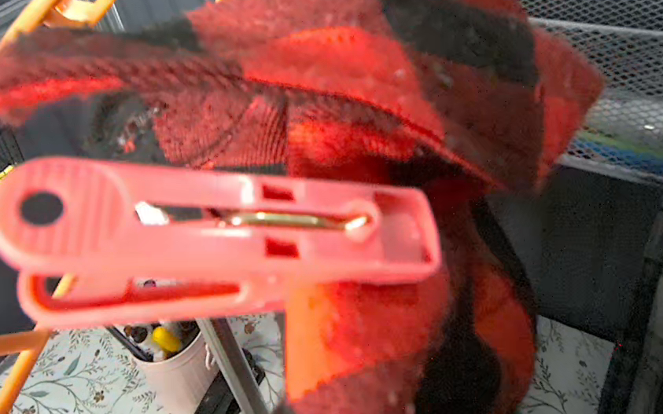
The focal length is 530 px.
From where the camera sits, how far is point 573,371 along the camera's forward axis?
62.8cm

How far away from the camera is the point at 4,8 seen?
672mm

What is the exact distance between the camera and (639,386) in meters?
0.276

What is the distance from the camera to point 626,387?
0.304 m

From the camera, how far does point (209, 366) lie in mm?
642

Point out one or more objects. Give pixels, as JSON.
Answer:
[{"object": "salmon-pink plastic clothespin", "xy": [214, 236]}]

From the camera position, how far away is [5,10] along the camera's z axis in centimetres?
67.1

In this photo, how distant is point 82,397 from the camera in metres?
0.724

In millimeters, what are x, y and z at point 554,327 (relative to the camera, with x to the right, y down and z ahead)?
(276, 134, 669)

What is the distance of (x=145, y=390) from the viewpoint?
0.714m
